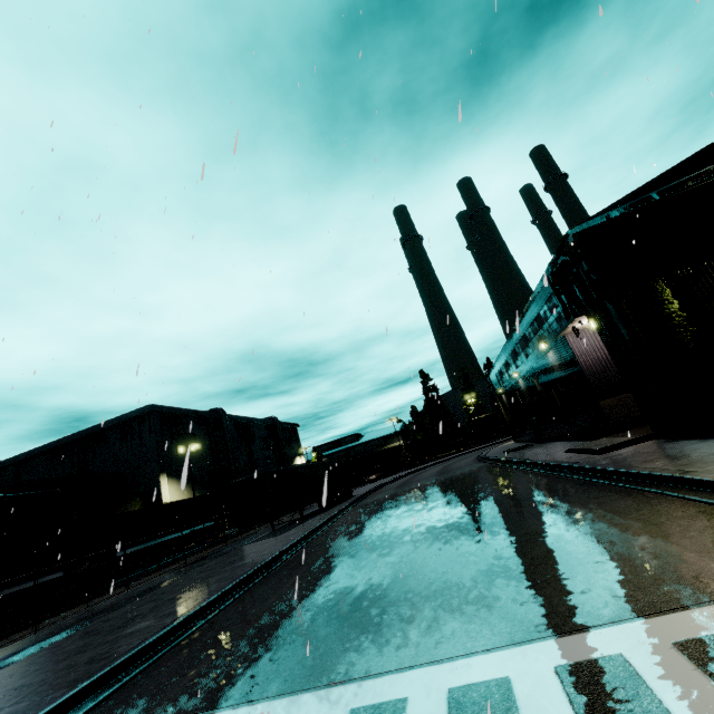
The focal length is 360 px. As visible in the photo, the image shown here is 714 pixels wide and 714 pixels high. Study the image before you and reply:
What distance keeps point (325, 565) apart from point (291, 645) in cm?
512

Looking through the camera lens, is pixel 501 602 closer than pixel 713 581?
No

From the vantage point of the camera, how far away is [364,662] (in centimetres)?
457

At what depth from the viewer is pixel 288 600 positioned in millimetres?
8227

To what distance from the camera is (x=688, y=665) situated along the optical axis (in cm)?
296

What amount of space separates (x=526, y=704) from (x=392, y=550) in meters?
7.17

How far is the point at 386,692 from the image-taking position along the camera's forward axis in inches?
151

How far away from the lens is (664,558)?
4.80 metres

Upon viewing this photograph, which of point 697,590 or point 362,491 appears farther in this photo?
point 362,491

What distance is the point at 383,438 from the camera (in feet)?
251

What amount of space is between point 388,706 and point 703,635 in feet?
9.90

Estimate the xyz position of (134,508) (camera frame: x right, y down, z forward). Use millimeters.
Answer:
(-22794, 15482, 36562)

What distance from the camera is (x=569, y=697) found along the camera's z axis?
9.88 ft

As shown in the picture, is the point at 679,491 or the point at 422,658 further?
the point at 679,491

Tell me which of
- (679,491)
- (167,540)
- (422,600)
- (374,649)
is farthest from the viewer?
(167,540)

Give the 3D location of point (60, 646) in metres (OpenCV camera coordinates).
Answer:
(-7.96, 7.78, 9.59)

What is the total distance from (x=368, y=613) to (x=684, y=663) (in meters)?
4.39

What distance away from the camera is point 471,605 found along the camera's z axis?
5.20 meters

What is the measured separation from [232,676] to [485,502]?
31.3ft

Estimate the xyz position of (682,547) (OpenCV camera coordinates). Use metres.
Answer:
(4.51, 2.64, 4.95)

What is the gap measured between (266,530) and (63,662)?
73.6 ft

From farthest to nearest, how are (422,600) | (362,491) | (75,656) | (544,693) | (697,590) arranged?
(362,491), (75,656), (422,600), (697,590), (544,693)

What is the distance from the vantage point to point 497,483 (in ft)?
52.3
